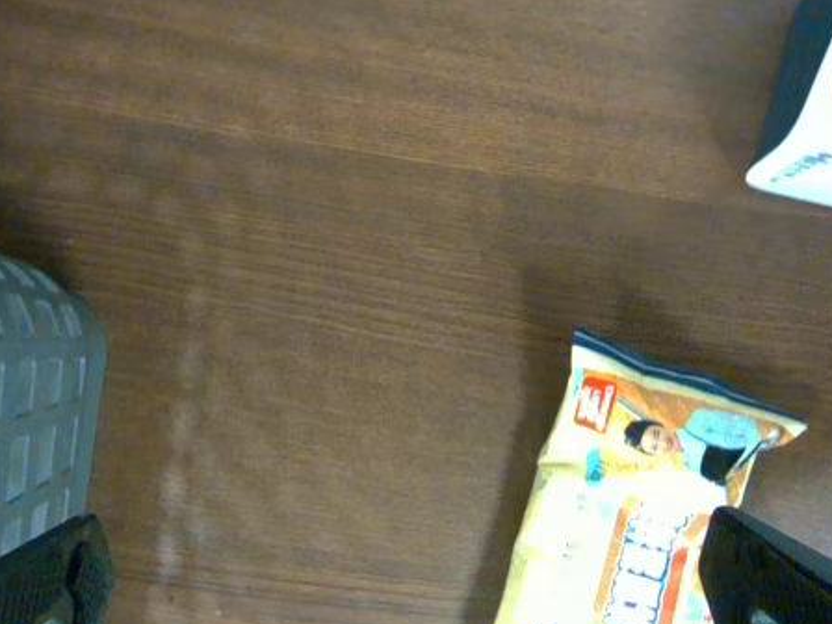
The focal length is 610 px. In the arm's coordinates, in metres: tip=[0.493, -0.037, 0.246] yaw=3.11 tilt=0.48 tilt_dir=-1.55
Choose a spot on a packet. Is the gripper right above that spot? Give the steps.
Packet: pixel (658, 439)
Where the gripper would land: (422, 401)
Error right in the image ≈ 0.122 m
Error up in the image ≈ -0.015 m
Image right, in the arm's axes = (cos(yaw), sin(yaw)) = (cos(3.11), sin(3.11)) = (-1.000, 0.032)
Image up, in the arm's axes = (-sin(yaw), cos(yaw)) = (-0.032, -1.000)
Move = error right · image right + error up · image up = 0.122 · (-1.000, 0.032) + (-0.015) · (-0.032, -1.000) = (-0.122, 0.019) m
New position = tip + move = (0.493, -0.037) + (-0.122, 0.019) = (0.371, -0.018) m
Length of the move = √((-0.122)² + 0.019²) = 0.123 m
Lined up (within 0.02 m)? 0.123 ≥ 0.02, so no
